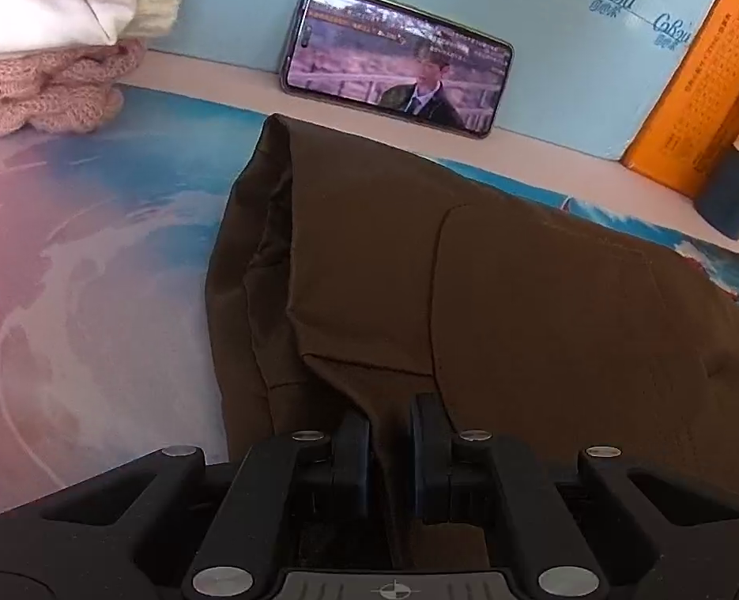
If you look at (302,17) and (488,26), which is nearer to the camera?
(302,17)

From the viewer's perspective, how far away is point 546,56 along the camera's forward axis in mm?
423

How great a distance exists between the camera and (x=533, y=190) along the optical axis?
0.384 metres

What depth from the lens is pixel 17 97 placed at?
0.202 m

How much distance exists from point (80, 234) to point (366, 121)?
0.222 metres

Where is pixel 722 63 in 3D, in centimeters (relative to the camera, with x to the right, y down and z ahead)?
(34.6, -23.0, 47.1)

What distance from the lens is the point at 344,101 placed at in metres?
0.372

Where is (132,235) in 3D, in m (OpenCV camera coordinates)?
(-0.087, -0.022, 0.203)

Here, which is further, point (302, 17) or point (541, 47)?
point (541, 47)

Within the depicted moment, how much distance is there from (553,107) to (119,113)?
351 mm

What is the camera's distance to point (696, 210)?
54.3 cm

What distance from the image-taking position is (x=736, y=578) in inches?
2.17

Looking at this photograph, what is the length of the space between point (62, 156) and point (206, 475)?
18.4 centimetres

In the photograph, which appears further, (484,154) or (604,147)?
(604,147)

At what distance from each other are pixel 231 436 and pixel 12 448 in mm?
59

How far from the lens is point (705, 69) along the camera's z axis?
475mm

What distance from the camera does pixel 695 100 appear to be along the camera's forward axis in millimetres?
496

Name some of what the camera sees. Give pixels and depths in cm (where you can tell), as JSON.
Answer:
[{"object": "dark brown garment", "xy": [555, 307]}, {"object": "phone", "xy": [397, 58], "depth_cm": 37.1}]
